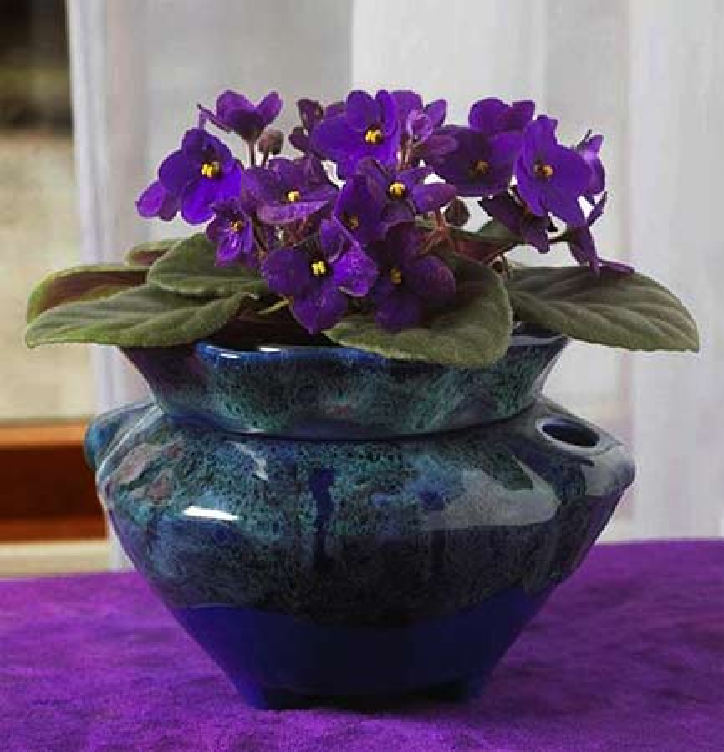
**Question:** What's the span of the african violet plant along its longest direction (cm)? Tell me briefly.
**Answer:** Around 20.0 centimetres long.

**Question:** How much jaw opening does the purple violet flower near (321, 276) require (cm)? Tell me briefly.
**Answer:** 2.8 centimetres

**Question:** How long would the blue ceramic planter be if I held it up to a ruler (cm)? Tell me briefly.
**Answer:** About 16.2 centimetres, I think.

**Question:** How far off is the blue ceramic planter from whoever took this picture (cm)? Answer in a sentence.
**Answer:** It's roughly 78.3 centimetres from the lens.

